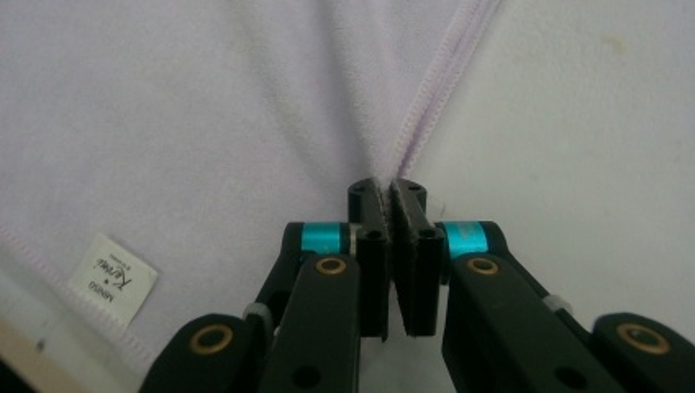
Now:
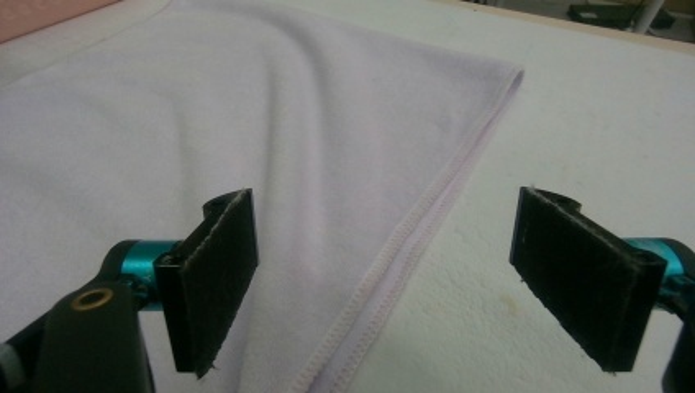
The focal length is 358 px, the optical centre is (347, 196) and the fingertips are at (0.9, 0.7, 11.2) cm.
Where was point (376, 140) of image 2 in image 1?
out of view
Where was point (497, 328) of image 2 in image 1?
[601, 67]
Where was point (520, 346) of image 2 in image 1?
[630, 80]
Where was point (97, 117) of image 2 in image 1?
out of view
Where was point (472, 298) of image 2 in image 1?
[568, 44]
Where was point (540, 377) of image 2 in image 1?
[657, 104]
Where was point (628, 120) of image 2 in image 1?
out of view
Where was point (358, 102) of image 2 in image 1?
out of view
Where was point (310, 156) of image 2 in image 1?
out of view
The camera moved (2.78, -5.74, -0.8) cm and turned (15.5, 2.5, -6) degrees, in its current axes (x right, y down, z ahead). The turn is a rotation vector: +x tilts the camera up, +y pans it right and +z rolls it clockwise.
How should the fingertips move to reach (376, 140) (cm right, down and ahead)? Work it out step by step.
Match in image 1: out of view, so can't triangulate
Depth ≈ 23.7 cm
Right of the camera = (x - centre x) × depth / focal length = (376 - 347) × 23.7 / 358 = 1.9 cm
Down from the camera = (y - centre y) × depth / focal length = (140 - 196) × 23.7 / 358 = -3.7 cm
Offset = (right, down, depth) - fingertips = (1.9, -3.7, 23.7) - (0.9, 0.7, 11.2) = (1.0, -4.4, 12.5) cm
If I closed now, would that point be between the fingertips? no
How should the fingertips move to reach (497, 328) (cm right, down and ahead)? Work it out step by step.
Match in image 1: (601, 67)
Lens distortion: small
With the camera's turn undone = (601, 67) rotated by (-15.5, -2.5, 6) degrees = (573, 195)
Disparity in y = 195 - 328 = -133 px
Pixels from centre = 195 - 196 = -1 px
Depth = (focal length × move down - pixels from centre × move ahead) / disparity = (358 × (-5.74) - (-1) × (-0.8)) / (-133) = (-2054.92 - 0.8) / (-133) = -2055.72 / (-133) = 15.5 cm
Right of the camera = (x - centre x) × depth / focal length = (497 - 347) × 15.5 / 358 = 6.5 cm
Down from the camera = (y - centre y) × depth / focal length = (328 - 196) × 15.5 / 358 = 5.7 cm
Offset = (right, down, depth) - fingertips = (6.5, 5.7, 15.5) - (0.9, 0.7, 11.2) = (5.6, 5.0, 4.3) cm
If I closed now, would that point be between the fingertips? no
